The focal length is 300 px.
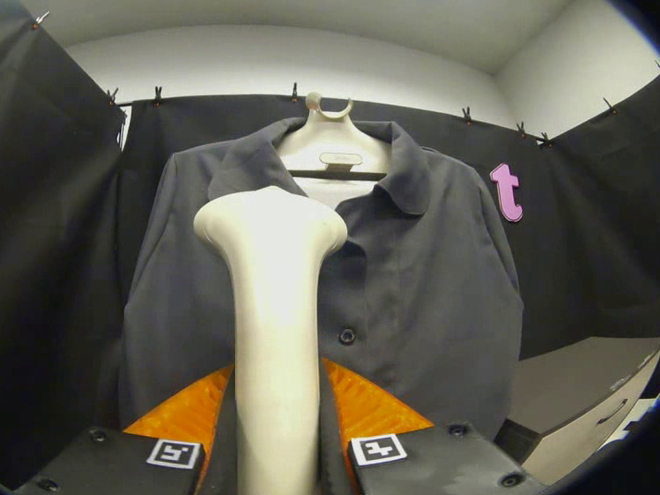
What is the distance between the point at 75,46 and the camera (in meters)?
1.411

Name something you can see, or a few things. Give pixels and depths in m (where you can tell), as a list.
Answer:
- pale hanger [334,143]
- light grey cabinet [580,403]
- dark shirt [419,284]: 0.313 m
- garment steamer [271,358]: 0.109 m

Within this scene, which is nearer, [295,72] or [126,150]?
[126,150]

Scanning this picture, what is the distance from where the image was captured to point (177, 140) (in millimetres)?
1013

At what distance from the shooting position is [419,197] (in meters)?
0.337

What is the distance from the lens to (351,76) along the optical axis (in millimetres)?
1872

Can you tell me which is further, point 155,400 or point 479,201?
point 479,201

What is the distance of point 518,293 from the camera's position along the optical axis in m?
0.337

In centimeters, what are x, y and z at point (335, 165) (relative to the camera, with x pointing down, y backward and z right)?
(-11.0, -34.4, 0.9)

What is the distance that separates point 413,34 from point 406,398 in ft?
9.503

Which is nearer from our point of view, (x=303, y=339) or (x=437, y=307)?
(x=303, y=339)

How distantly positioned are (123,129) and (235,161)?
113.1cm

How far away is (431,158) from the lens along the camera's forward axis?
1.268 feet

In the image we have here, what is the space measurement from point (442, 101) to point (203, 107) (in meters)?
1.813

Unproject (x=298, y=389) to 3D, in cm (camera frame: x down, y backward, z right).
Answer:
(6.1, -10.3, -1.0)

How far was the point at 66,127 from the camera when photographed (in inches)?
23.85

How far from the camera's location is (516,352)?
304mm

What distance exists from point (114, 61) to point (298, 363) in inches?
111.59
